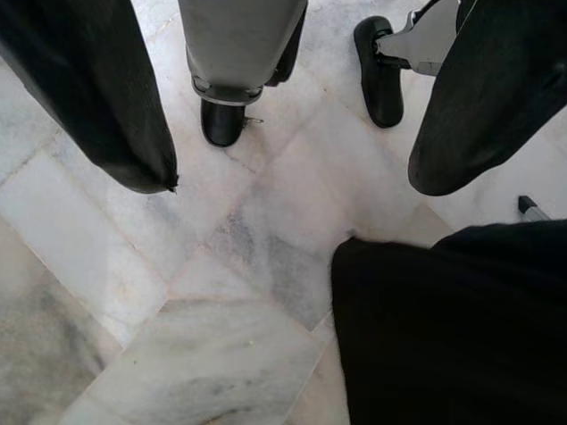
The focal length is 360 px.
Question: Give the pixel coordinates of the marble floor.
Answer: (x=204, y=292)

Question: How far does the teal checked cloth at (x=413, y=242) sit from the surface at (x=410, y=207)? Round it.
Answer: No teal checked cloth in this image.

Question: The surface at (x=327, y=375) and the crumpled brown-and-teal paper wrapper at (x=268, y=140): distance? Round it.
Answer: Not in the image.

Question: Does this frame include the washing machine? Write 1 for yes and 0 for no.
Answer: 0

